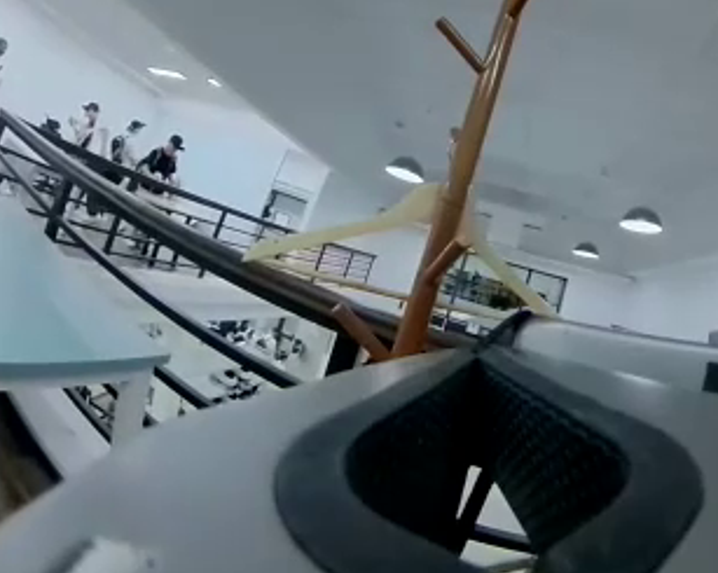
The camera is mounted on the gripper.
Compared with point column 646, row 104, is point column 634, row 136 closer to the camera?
no

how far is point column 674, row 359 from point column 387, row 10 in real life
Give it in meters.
3.99

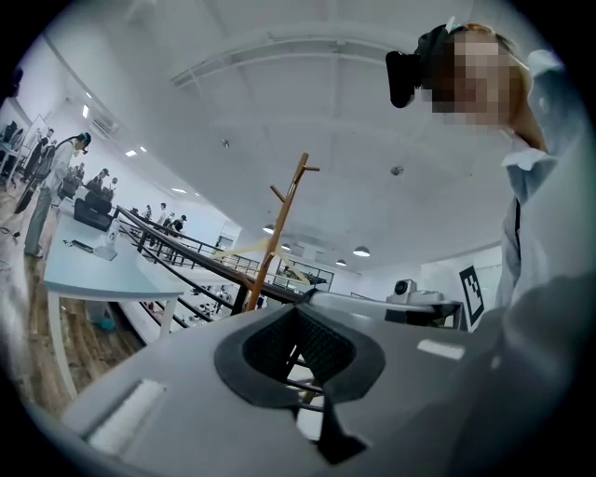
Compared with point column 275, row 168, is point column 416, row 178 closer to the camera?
yes

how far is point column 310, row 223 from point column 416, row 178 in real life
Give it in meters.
3.67

